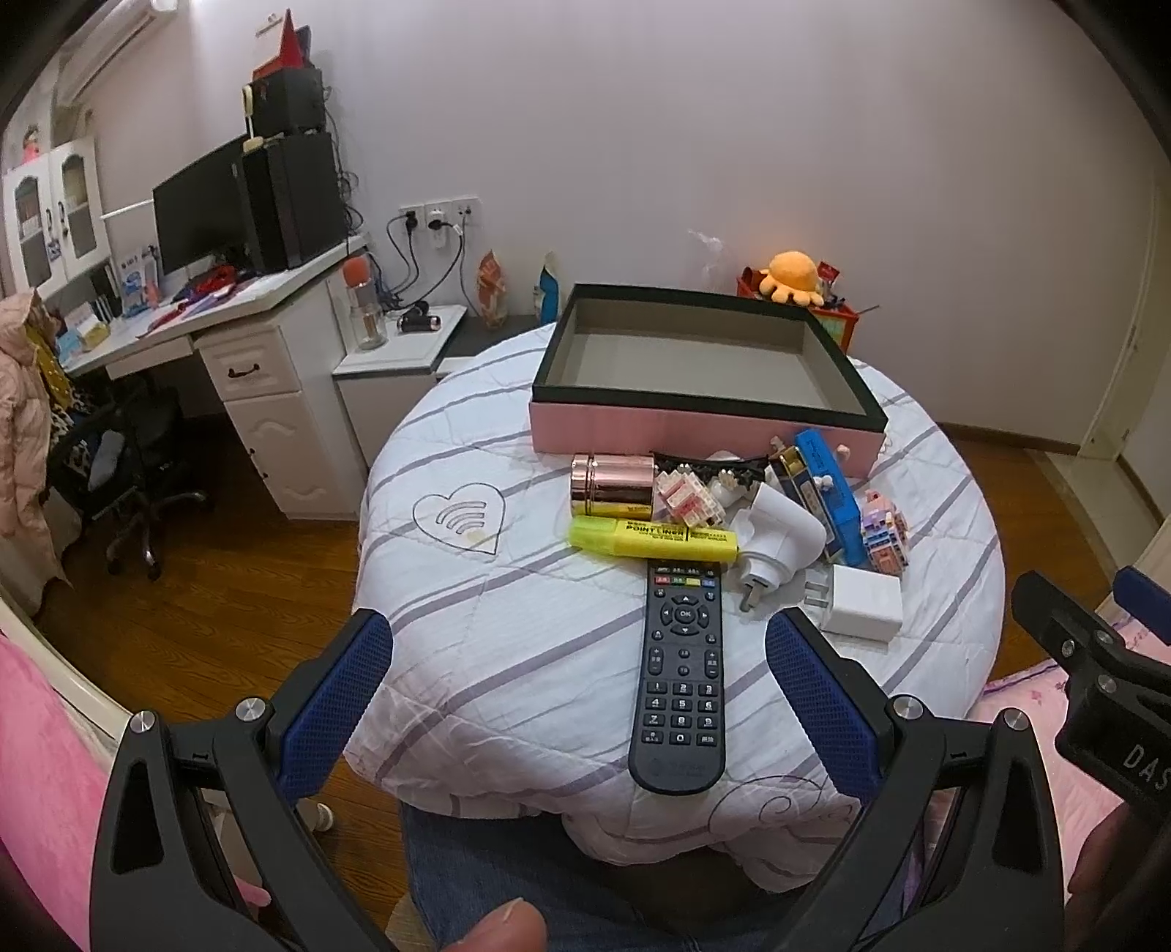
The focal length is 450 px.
If the black remote control and the rose-gold cylinder at column 615, row 487 swapped places, would the black remote control look smaller to the camera afterward?
yes
Which direction, left or right, is a sideways-moving arm going if it passes over the white charger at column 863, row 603 before the black remote control?
left
Approaching the black remote control to sweep it apart from the white charger: come at it from the left or right, in camera terms?
right
Does the black remote control fall short of being as close to the camera as the rose-gold cylinder at column 615, row 487?
no
